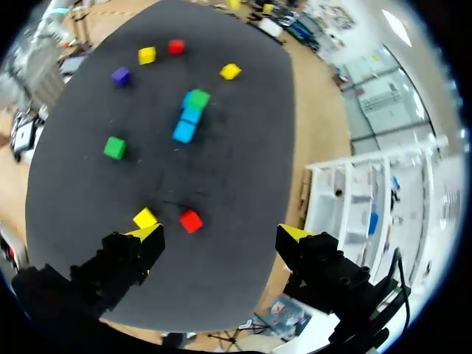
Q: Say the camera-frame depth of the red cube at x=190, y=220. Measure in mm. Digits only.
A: 268
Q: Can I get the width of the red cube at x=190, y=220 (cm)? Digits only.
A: 3.4
